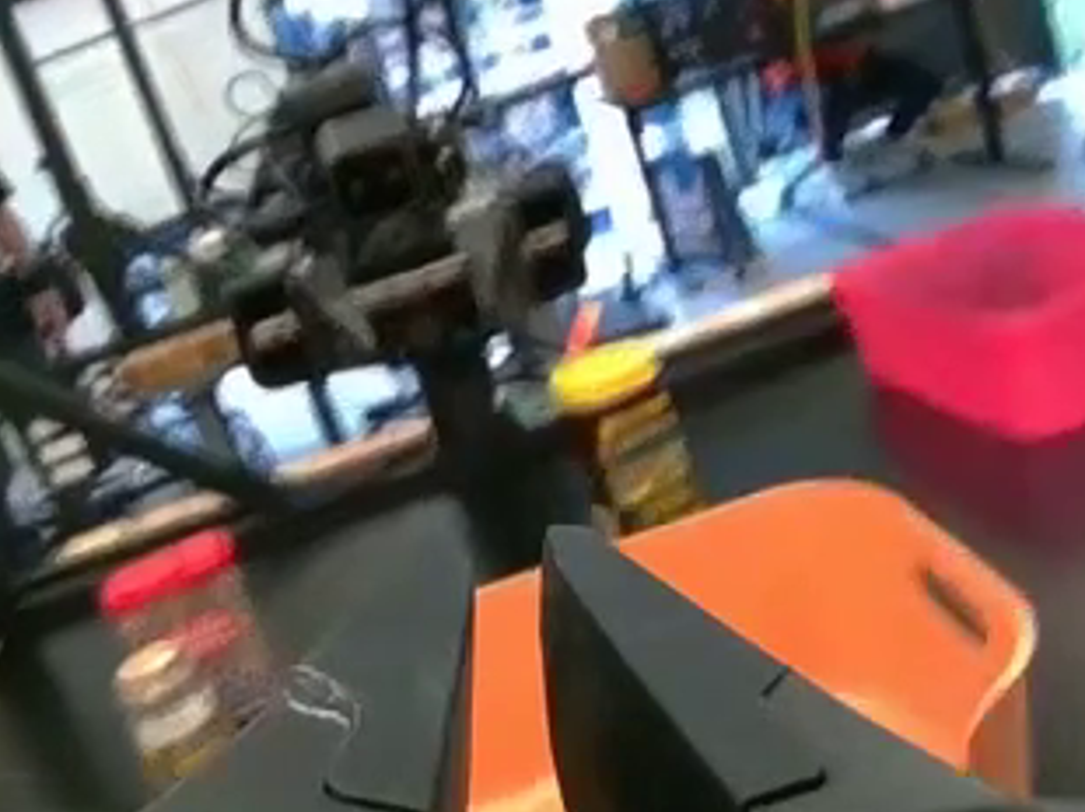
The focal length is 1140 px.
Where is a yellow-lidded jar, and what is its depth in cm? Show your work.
Position in the image: (607, 383)
Edge pixels: (578, 452), (677, 419)
Size in pixels = sqrt((677 - 578)**2 + (452 - 419)**2) = 104 px
Physical size ~ 4.8 cm
Distance = focal length * physical size / size in pixels = 1140 * 4.8 / 104 = 52.6 cm
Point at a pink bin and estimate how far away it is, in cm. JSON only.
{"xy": [1034, 316], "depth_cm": 52.1}
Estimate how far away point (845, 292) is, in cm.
67.0
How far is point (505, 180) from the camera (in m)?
0.589
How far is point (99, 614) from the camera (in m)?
0.784
